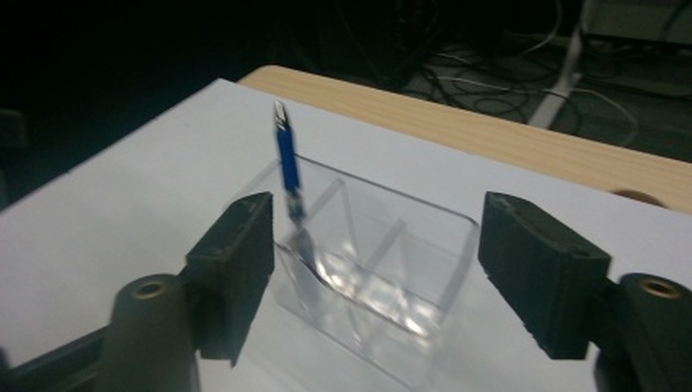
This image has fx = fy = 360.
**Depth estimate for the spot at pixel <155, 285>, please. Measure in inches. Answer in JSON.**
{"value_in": 2.6}

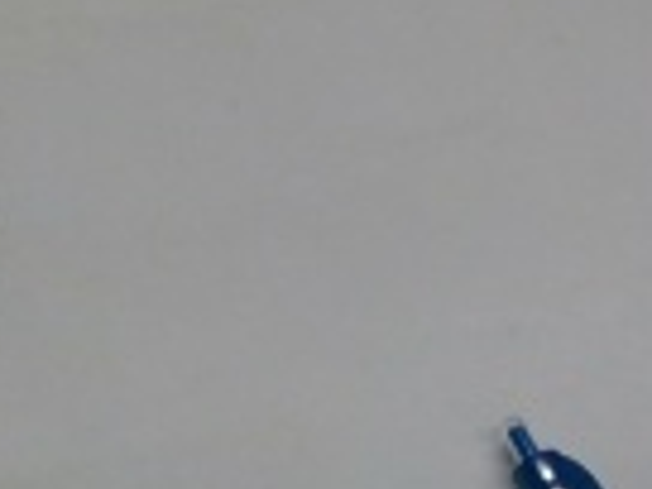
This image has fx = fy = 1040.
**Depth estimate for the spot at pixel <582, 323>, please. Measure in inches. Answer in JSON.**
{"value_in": 10.1}

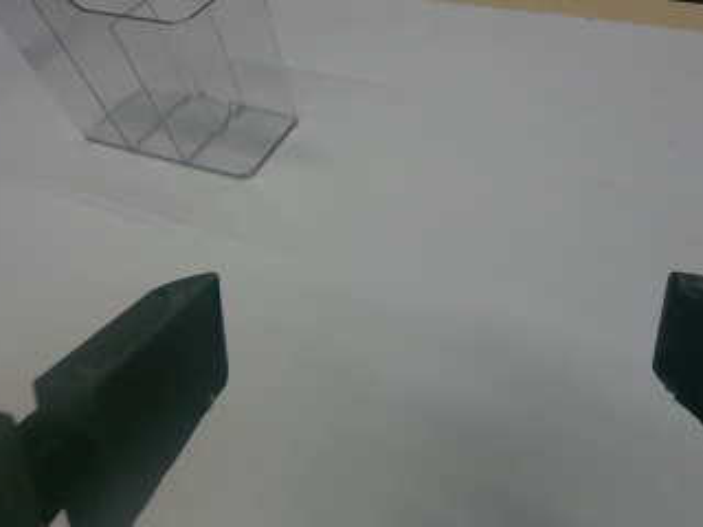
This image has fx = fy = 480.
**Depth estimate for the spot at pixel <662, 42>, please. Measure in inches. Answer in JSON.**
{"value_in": 11.4}

